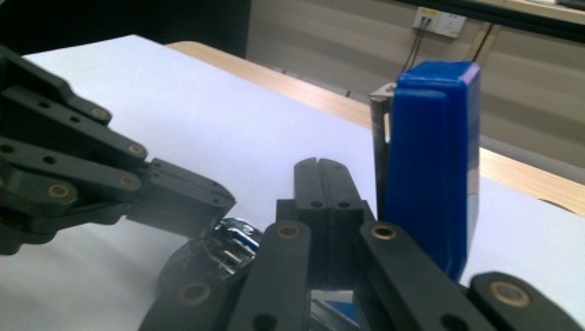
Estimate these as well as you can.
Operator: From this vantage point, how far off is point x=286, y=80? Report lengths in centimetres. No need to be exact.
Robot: 43
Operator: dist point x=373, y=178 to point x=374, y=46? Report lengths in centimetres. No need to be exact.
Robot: 119
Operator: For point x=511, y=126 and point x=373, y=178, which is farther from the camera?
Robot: point x=511, y=126
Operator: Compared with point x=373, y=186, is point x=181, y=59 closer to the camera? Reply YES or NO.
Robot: NO
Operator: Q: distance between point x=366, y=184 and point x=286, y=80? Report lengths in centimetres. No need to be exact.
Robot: 24
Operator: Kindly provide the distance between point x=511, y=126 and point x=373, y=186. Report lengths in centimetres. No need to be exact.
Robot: 129
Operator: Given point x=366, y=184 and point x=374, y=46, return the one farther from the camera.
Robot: point x=374, y=46
